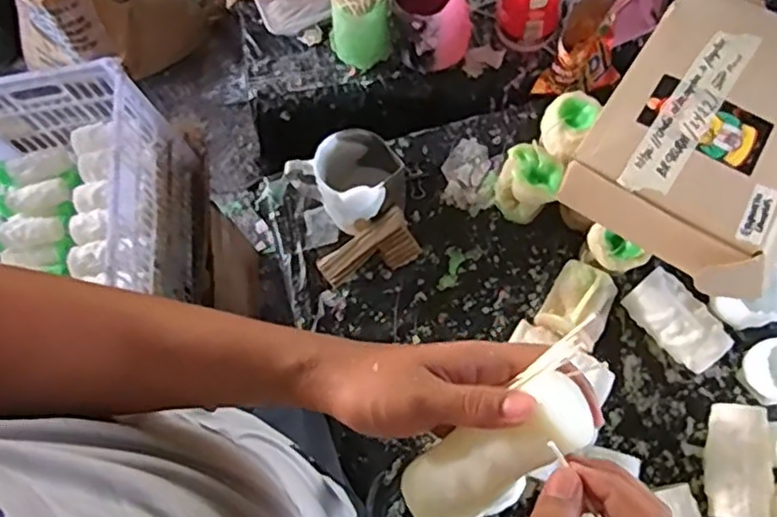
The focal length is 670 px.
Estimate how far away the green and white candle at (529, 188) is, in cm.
77.0
